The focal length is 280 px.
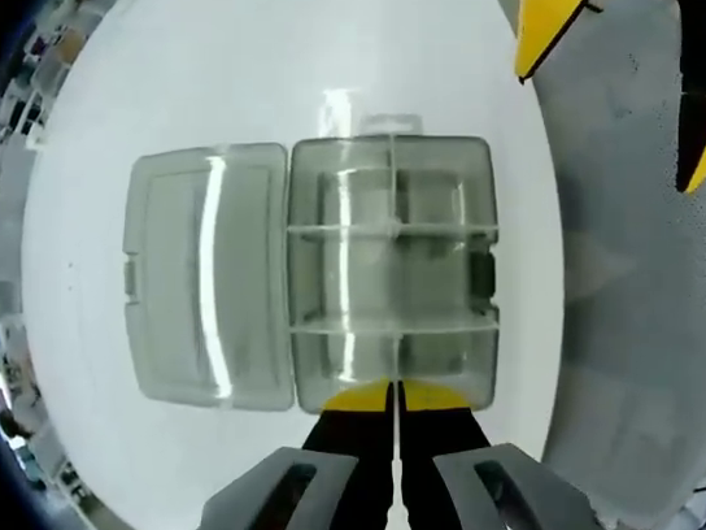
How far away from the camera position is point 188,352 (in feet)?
0.504

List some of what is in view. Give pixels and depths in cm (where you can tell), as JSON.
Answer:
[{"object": "clear fixture box", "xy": [393, 272]}, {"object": "white table", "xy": [288, 64], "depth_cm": 20.3}, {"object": "divider", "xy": [393, 350], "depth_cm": 18.7}, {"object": "hinged lid", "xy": [205, 276], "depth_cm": 15.8}]

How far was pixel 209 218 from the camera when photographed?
158mm

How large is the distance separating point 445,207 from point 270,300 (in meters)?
0.133

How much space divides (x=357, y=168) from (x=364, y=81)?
8.6cm

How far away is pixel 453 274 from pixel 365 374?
3.77 inches

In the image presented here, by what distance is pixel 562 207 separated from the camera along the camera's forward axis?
0.182 metres

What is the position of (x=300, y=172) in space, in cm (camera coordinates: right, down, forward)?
(-3.3, -5.5, 15.8)

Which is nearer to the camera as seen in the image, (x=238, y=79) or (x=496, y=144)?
(x=496, y=144)

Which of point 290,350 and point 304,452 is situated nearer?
point 304,452

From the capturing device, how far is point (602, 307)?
15.9 cm

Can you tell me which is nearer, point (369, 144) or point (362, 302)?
point (369, 144)

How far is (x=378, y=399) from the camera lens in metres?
0.089

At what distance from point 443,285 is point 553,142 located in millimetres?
169

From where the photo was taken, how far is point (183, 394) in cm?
14.6

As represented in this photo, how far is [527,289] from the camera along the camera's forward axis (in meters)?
0.177

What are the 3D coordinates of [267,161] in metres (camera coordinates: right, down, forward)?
(-0.055, -0.064, 0.160)

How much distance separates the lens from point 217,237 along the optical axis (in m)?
0.159
